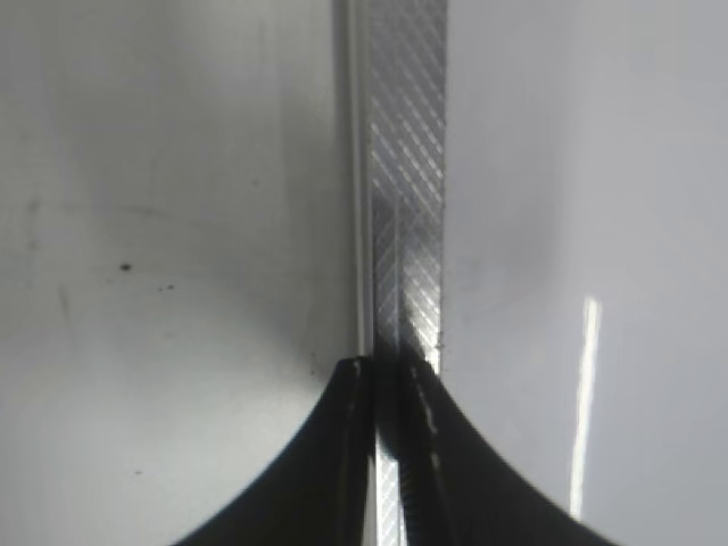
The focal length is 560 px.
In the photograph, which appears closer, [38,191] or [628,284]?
[38,191]

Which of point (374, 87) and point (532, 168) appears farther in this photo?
point (532, 168)

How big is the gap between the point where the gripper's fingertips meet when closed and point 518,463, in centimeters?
4.1

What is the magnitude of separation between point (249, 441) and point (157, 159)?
2.47 inches

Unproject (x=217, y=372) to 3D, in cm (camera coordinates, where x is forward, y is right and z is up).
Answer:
(11.6, -3.0, -2.4)

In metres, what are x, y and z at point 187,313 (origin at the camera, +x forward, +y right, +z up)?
(0.111, -0.035, -0.012)

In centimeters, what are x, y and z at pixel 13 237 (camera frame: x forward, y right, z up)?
(10.0, -6.2, 0.3)

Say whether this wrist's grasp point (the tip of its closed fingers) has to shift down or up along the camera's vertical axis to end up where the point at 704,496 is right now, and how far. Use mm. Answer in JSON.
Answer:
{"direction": "down", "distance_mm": 33}

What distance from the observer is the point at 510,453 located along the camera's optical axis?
0.440 feet

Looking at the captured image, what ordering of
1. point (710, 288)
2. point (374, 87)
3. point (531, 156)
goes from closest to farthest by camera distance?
point (374, 87) < point (531, 156) < point (710, 288)

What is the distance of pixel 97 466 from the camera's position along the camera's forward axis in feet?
0.380

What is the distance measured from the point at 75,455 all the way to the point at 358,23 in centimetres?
10.1

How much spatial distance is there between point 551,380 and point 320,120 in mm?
79

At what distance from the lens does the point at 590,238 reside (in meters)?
0.126

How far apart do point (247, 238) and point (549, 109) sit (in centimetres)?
6.7

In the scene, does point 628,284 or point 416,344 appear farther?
point 628,284

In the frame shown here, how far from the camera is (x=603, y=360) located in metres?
0.134

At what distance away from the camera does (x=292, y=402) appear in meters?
0.122

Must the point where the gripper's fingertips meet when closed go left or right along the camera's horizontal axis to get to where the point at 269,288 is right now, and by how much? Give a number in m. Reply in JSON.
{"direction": "left", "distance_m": 0.022}

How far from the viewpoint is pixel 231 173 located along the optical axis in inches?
4.16

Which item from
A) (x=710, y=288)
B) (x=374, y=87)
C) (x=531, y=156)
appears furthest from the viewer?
(x=710, y=288)

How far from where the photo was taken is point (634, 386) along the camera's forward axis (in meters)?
0.139

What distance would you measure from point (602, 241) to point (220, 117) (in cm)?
8.7

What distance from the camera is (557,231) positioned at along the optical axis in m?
0.124

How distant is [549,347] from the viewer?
5.08 inches

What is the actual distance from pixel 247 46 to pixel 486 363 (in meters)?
0.082

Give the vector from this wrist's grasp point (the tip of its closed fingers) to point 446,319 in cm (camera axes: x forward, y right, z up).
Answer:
(0.0, 1.5, 2.1)
